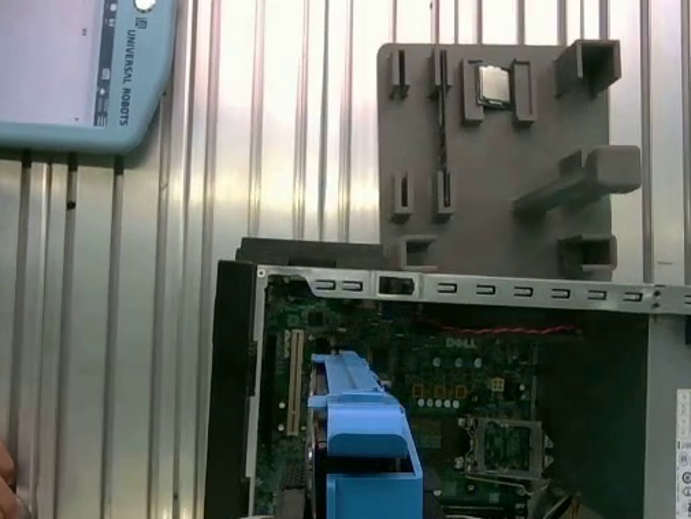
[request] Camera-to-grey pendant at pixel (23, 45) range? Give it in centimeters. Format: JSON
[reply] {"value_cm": 44.7}
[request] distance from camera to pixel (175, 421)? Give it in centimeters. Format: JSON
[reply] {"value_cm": 45.7}
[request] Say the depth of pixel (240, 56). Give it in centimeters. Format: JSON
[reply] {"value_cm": 49.2}
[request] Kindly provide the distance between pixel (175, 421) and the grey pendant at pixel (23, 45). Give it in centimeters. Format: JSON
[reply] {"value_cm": 34.2}
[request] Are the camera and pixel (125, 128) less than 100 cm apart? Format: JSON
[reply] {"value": true}
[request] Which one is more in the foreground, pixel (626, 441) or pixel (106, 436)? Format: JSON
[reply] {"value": "pixel (626, 441)"}
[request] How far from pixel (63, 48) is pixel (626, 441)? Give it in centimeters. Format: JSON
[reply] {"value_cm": 51.7}
